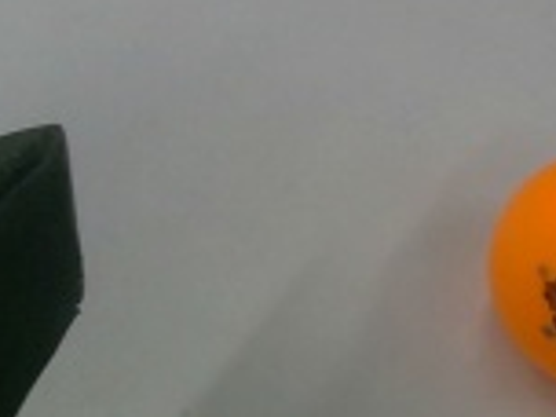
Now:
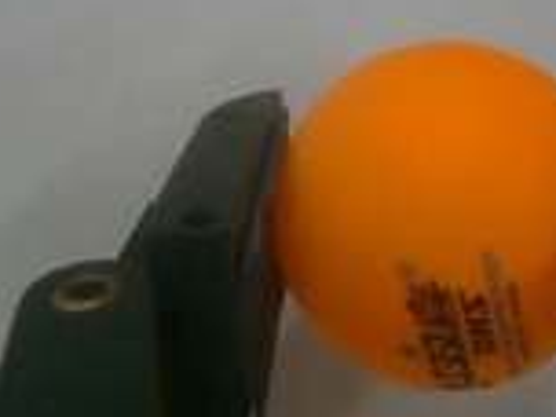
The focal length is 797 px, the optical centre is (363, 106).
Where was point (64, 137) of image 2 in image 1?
[250, 208]
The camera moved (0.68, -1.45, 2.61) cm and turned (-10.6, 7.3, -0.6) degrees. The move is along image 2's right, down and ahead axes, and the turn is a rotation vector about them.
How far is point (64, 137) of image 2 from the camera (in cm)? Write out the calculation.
Same point in image 1: (250, 208)
Lens distortion: small
Corrected for the turn = (250, 208) rotated by (10.6, -7.3, 0.6) degrees = (144, 59)
Parallax in x = 144 - 64 = 80 px
Pixels from centre = 144 - 363 = -219 px
Depth = (focal length * move right - pixels from centre * move ahead) / parallax = (797 * 0.68 - (-219) * 2.61) / 80 = (541.96 - (-571.59)) / 80 = 1113.55 / 80 = 13.9 cm
